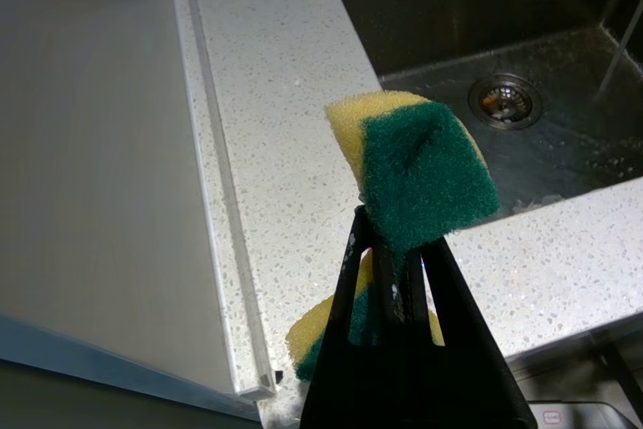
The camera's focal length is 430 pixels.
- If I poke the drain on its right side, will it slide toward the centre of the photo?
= yes
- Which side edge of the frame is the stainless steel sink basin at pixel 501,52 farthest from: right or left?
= left
